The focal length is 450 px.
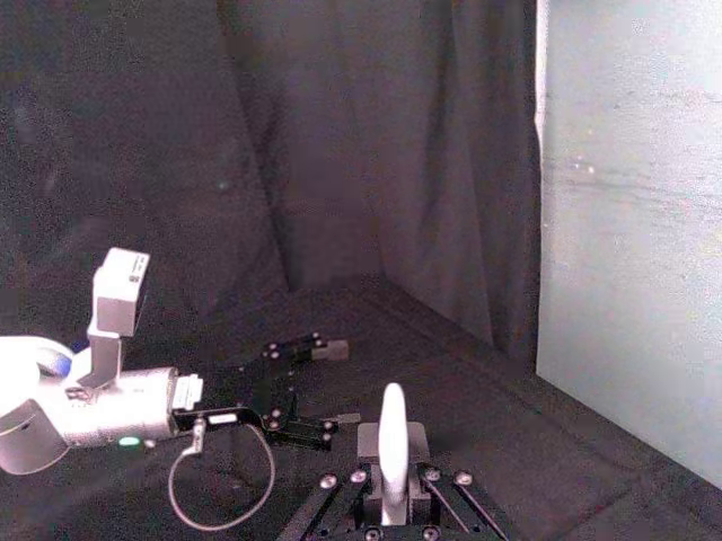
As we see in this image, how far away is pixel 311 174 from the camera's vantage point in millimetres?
784

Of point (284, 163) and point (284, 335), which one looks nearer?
point (284, 335)

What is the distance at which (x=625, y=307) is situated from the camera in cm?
74.1

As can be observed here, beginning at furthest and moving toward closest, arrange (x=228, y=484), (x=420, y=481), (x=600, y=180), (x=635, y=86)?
(x=600, y=180) → (x=635, y=86) → (x=228, y=484) → (x=420, y=481)

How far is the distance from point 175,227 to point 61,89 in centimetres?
24.1

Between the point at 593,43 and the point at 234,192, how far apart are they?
609 mm

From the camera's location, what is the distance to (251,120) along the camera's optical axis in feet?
2.332

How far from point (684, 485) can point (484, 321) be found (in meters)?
0.565

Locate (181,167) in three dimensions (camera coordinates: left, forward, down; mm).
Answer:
(282, 697, -164)

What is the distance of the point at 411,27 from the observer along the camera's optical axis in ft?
2.381

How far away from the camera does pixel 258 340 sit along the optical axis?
0.702 m

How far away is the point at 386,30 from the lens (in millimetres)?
721

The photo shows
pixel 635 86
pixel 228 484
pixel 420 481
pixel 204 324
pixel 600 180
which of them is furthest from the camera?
pixel 204 324

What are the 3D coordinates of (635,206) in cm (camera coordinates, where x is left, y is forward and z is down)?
(-42.5, 68.0, -10.0)

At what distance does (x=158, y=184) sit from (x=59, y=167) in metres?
0.133

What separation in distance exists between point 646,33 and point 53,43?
2.628 feet

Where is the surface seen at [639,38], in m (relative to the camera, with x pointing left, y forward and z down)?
(-0.387, 0.611, -0.323)

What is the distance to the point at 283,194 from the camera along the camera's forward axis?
78.0 centimetres

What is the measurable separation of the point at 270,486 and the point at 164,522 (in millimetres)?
108

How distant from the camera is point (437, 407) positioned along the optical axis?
19.94 inches

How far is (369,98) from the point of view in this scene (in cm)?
75.9

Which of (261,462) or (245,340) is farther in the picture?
(245,340)

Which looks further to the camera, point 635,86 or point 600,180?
point 600,180
